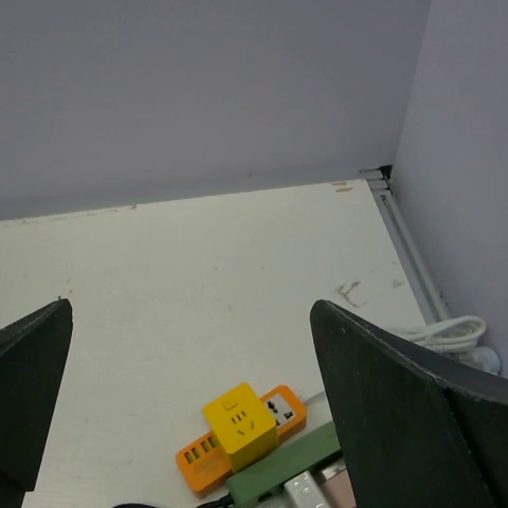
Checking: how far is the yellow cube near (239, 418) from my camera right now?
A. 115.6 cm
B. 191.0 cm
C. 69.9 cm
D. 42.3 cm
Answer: D.
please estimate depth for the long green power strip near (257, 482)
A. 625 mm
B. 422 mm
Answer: B.
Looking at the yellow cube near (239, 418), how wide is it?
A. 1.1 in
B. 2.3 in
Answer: B.
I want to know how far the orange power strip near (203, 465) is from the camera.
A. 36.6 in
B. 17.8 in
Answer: B.
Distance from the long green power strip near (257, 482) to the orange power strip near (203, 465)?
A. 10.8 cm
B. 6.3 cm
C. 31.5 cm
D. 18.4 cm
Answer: B.
